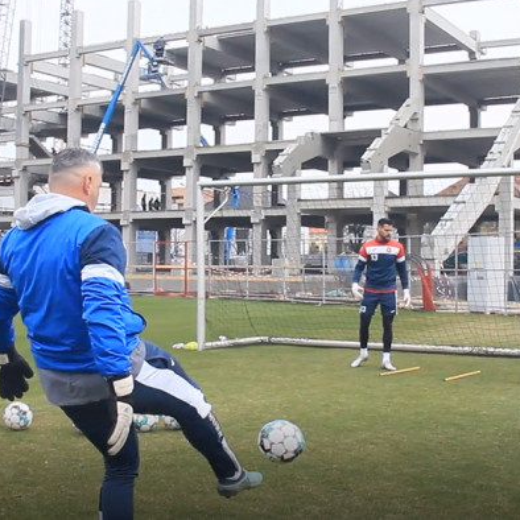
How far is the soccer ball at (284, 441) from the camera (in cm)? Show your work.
Edge pixels: (257, 441), (305, 441)
Real size ≈ 33.9 cm
Size in the image = 305 - 257 = 48 px
Focal length ≈ 770 px
Distance from the camera = focal length * real size / size in the image = 770 * 33.9 / 48 = 543.8 cm
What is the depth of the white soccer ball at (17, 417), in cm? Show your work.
Edge pixels: (2, 416), (33, 416)
Real size ≈ 26.7 cm
Size in the image = 33 - 2 = 31 px
Distance from the camera = focal length * real size / size in the image = 770 * 26.7 / 31 = 663.2 cm
